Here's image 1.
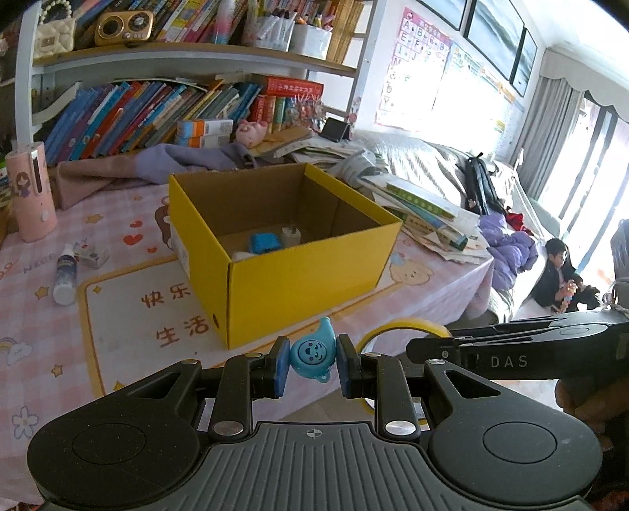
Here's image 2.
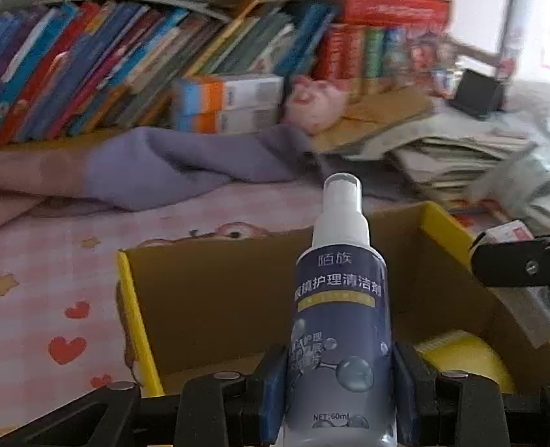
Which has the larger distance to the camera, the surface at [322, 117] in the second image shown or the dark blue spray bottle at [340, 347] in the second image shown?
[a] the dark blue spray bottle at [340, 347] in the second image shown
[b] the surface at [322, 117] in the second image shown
b
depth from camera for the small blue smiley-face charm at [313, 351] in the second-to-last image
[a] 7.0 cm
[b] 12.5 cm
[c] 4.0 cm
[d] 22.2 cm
b
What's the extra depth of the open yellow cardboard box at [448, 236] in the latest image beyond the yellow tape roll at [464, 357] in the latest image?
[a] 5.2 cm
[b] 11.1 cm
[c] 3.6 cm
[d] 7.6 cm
d
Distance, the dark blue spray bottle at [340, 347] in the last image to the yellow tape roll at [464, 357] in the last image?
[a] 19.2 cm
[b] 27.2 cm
a
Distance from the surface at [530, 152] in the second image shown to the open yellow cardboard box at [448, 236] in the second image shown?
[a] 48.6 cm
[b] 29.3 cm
b
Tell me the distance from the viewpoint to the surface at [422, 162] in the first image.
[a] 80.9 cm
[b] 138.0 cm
b
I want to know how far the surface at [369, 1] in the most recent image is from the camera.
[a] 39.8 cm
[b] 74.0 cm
b
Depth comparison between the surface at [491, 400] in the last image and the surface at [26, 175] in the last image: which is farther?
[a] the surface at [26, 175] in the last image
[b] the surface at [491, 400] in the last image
a
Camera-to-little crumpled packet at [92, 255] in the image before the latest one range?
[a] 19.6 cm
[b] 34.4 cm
b
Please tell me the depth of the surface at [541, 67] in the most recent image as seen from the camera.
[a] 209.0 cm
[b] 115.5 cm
b
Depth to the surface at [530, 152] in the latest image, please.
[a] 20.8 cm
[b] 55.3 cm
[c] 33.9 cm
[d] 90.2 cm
b
